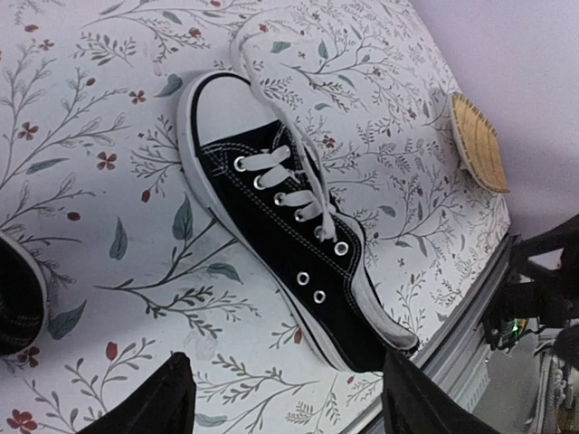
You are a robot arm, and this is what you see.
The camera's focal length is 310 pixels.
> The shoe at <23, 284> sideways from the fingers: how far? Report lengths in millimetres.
left 129 millimetres
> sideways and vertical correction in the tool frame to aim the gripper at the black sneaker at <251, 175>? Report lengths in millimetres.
left 22 millimetres, up 27 millimetres
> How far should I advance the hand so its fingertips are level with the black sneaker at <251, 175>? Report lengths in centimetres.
11.6 centimetres
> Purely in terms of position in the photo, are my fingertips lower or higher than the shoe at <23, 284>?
lower
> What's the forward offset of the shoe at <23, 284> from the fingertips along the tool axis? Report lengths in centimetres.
2.1 centimetres
